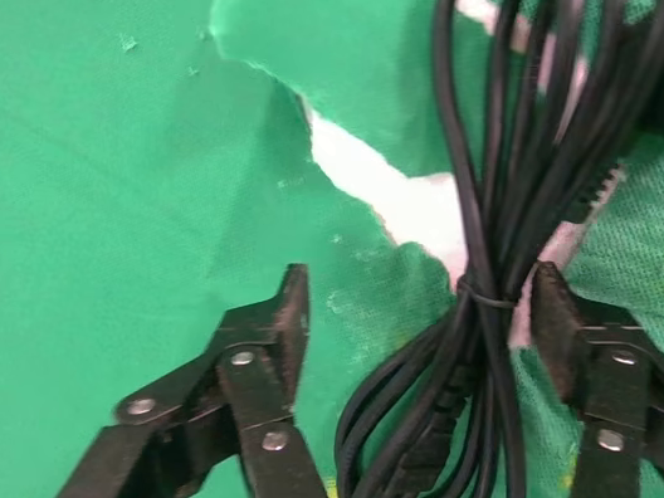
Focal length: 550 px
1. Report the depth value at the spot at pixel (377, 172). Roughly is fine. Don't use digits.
Nineteen centimetres.
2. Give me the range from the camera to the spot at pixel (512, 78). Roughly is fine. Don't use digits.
Sixteen centimetres.
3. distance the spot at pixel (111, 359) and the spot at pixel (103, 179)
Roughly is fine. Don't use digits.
Eight centimetres.
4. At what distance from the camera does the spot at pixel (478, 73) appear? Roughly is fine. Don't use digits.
Seventeen centimetres.
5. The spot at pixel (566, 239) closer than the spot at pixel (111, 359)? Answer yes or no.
Yes.
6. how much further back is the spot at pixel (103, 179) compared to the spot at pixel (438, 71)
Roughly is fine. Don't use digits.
Nine centimetres.
